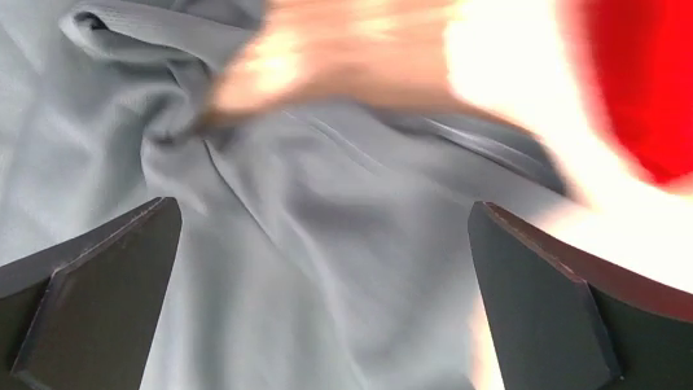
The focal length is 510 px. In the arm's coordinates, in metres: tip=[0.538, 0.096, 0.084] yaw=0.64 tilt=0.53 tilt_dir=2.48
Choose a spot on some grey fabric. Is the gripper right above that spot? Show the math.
Grey fabric: at (311, 336)
Where the gripper would land: (343, 143)
Error right in the image ≈ -0.015 m
Error up in the image ≈ -0.104 m
Image right, in the arm's axes = (cos(yaw), sin(yaw)) = (cos(0.64), sin(0.64)) = (0.802, 0.597)
Image up, in the arm's axes = (-sin(yaw), cos(yaw)) = (-0.597, 0.802)
Move = error right × image right + error up × image up = -0.015 × (0.802, 0.597) + (-0.104) × (-0.597, 0.802) = (0.050, -0.092) m
Target = tip + move = (0.538, 0.096) + (0.050, -0.092) = (0.588, 0.004) m
Length of the move = √(0.050² + (-0.092)²) = 0.105 m
Lined up (within 0.02 m)? 0.105 ≥ 0.02, so no
